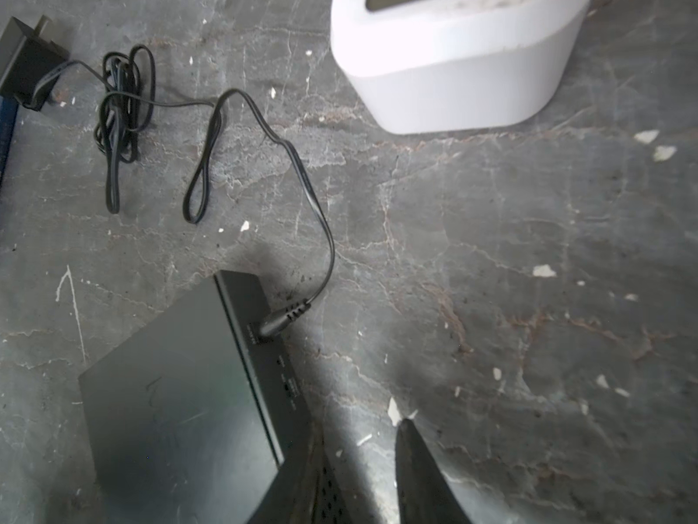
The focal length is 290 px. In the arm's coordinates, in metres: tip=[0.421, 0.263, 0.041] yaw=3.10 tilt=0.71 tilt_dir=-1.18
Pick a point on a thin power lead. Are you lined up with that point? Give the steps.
Thin power lead: at (284, 316)
Where the gripper would land if it went straight down: (380, 405)
Gap right in the picture ≈ -0.041 m
Gap up in the picture ≈ 0.034 m
Picture right, in the arm's axes = (cos(yaw), sin(yaw)) = (cos(3.10), sin(3.10)) = (-0.999, 0.042)
Picture up, in the arm's axes = (-sin(yaw), cos(yaw)) = (-0.042, -0.999)
Move = gap right * picture right + gap up * picture up = -0.041 * (-0.999, 0.042) + 0.034 * (-0.042, -0.999) = (0.040, -0.036) m
Goal = tip + move = (0.421, 0.263) + (0.040, -0.036) = (0.461, 0.227) m
Distance to move = sqrt(0.040^2 + (-0.036)^2) = 0.054 m
Lined up (within 0.02 m)? 0.054 >= 0.02, so no
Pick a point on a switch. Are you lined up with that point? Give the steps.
Switch: at (174, 410)
Where the gripper would land if it went straight down: (380, 405)
Gap right in the picture ≈ -0.085 m
Gap up in the picture ≈ -0.003 m
Picture right, in the arm's axes = (cos(yaw), sin(yaw)) = (cos(3.10), sin(3.10)) = (-0.999, 0.042)
Picture up, in the arm's axes = (-sin(yaw), cos(yaw)) = (-0.042, -0.999)
Move = gap right * picture right + gap up * picture up = -0.085 * (-0.999, 0.042) + (-0.003) * (-0.042, -0.999) = (0.085, -0.001) m
Goal = tip + move = (0.421, 0.263) + (0.085, -0.001) = (0.506, 0.262) m
Distance to move = sqrt(0.085^2 + (-0.001)^2) = 0.085 m
Lined up (within 0.02 m)? 0.085 >= 0.02, so no
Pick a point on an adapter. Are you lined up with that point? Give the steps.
Adapter: at (26, 64)
Where the gripper would land if it went straight down: (380, 405)
Gap right in the picture ≈ -0.269 m
Gap up in the picture ≈ 0.213 m
Picture right, in the arm's axes = (cos(yaw), sin(yaw)) = (cos(3.10), sin(3.10)) = (-0.999, 0.042)
Picture up, in the arm's axes = (-sin(yaw), cos(yaw)) = (-0.042, -0.999)
Move = gap right * picture right + gap up * picture up = -0.269 * (-0.999, 0.042) + 0.213 * (-0.042, -0.999) = (0.260, -0.224) m
Goal = tip + move = (0.421, 0.263) + (0.260, -0.224) = (0.681, 0.039) m
Distance to move = sqrt(0.260^2 + (-0.224)^2) = 0.343 m
Lined up (within 0.02 m)? 0.343 >= 0.02, so no
